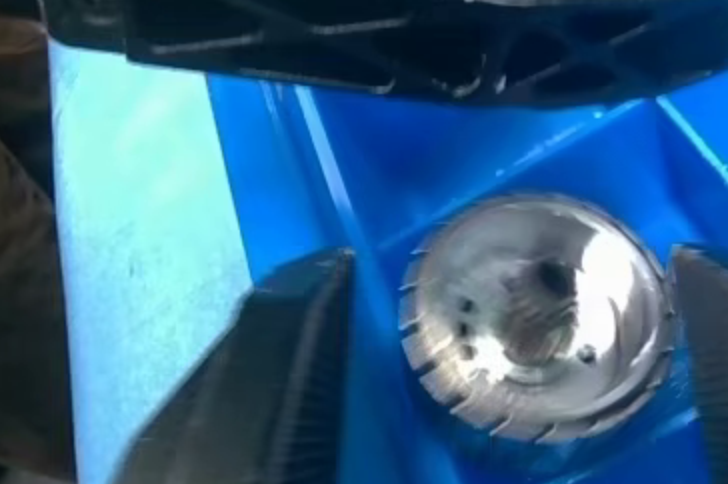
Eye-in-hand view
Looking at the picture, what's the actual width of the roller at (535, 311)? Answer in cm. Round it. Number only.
4
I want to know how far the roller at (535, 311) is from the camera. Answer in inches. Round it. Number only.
5
